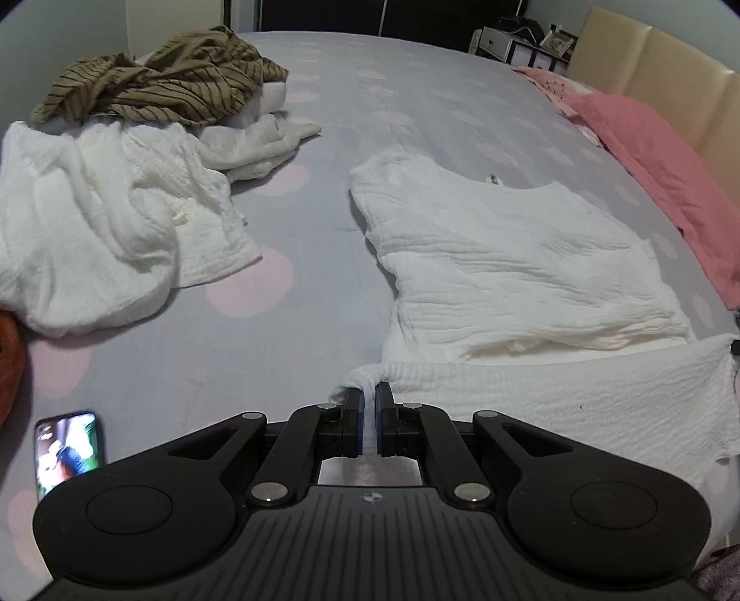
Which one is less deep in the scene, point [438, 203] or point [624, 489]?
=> point [624, 489]
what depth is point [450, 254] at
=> 27.4 cm
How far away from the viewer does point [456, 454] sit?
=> 7.3 cm
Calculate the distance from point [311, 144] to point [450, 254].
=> 25.5 cm
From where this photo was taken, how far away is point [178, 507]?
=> 4.9 cm
